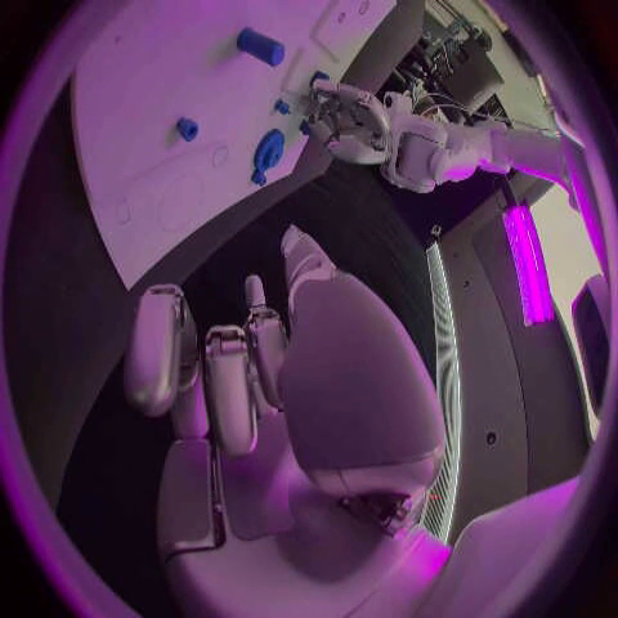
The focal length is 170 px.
- Calculate the distance from the point at column 443, row 298 to the point at column 182, row 227. Measure in inches. Tell me briefly.
- About 84.9 in.
- So is the point at column 443, row 298 further from the camera than 100 in, would you say?
- no
- Is the camera more than 10 in away from the point at column 182, row 227?
- no
- Next: the point at column 220, row 236 or the point at column 292, row 122, which is closer to the camera? Answer in a sentence.
- The point at column 292, row 122 is closer.
- Distance between the point at column 282, row 179 and the point at column 160, row 272 please
Measure in inches. Answer in a sentence.
- It comes to 13.0 in.
- please estimate depth for the point at column 282, row 179
Measure in inches. Tell me briefly.
- Around 15.4 in.
